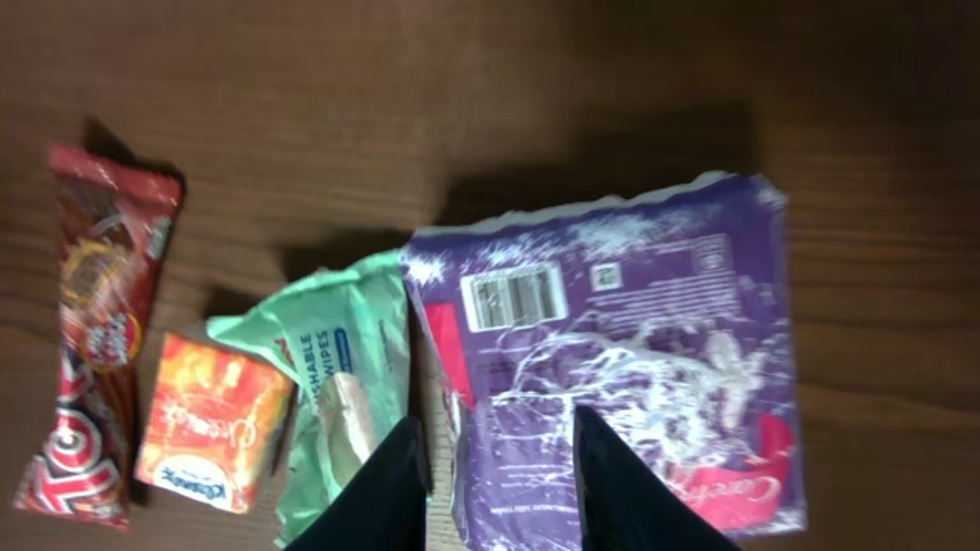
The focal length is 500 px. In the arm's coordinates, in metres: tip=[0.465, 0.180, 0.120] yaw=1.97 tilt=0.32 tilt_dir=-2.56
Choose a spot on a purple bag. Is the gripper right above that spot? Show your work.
Purple bag: at (604, 305)
Where the gripper would land: (498, 359)
Offset right in the image ≈ 0.033 m
Offset up in the image ≈ 0.019 m
Image right, in the arm's axes = (cos(yaw), sin(yaw)) = (cos(1.97), sin(1.97)) = (-0.389, 0.921)
Image up, in the arm's axes = (-sin(yaw), cos(yaw)) = (-0.921, -0.389)
Move = offset right × image right + offset up × image up = 0.033 × (-0.389, 0.921) + 0.019 × (-0.921, -0.389) = (-0.030, 0.023) m
Target = tip + move = (0.465, 0.180) + (-0.030, 0.023) = (0.435, 0.203) m
Distance to move = √((-0.030)² + 0.023²) = 0.038 m
Lined up (within 0.02 m)? 0.038 ≥ 0.02, so no
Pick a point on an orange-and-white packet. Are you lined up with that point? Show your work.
Orange-and-white packet: at (222, 392)
Where the gripper would land: (498, 359)
Offset right in the image ≈ -0.115 m
Offset up in the image ≈ -0.026 m
Image right, in the arm's axes = (cos(yaw), sin(yaw)) = (cos(1.97), sin(1.97)) = (-0.389, 0.921)
Image up, in the arm's axes = (-sin(yaw), cos(yaw)) = (-0.921, -0.389)
Move = offset right × image right + offset up × image up = -0.115 × (-0.389, 0.921) + (-0.026) × (-0.921, -0.389) = (0.069, -0.096) m
Target = tip + move = (0.465, 0.180) + (0.069, -0.096) = (0.534, 0.084) m
Distance to move = √(0.069² + (-0.096)²) = 0.118 m
Lined up (within 0.02 m)? 0.118 ≥ 0.02, so no
